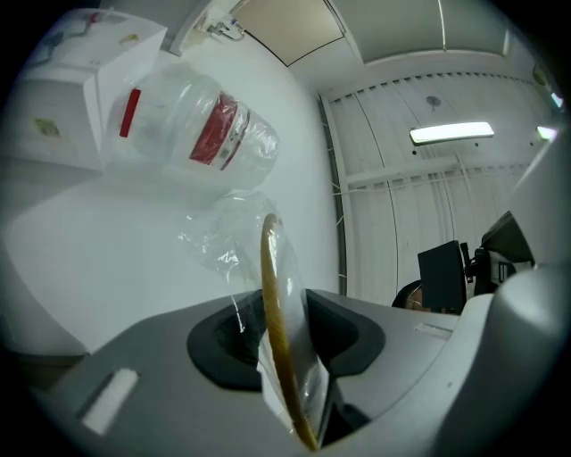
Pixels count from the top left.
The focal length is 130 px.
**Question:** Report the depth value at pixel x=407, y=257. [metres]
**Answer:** 1.23

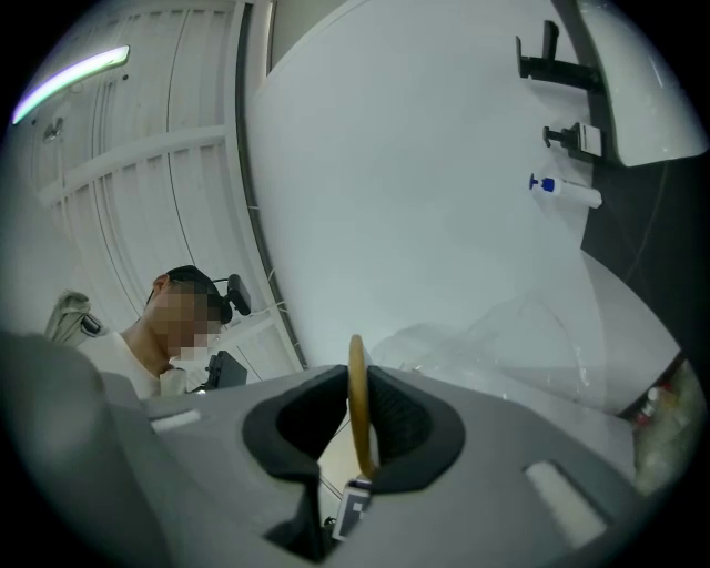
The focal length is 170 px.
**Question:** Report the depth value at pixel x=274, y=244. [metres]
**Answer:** 1.33

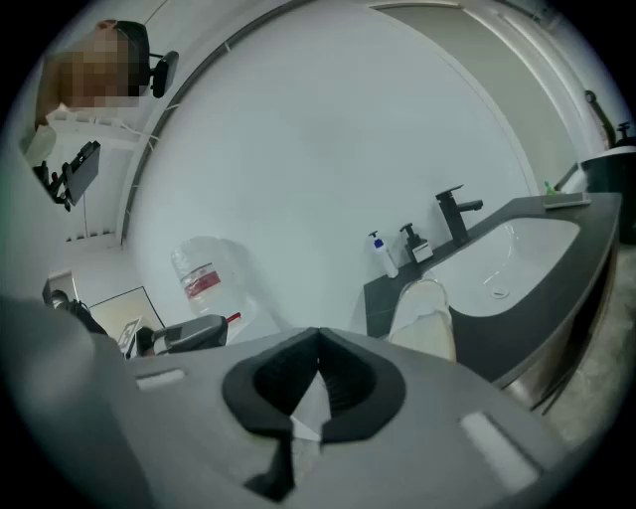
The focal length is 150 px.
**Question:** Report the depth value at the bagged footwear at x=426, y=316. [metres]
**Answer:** 0.20

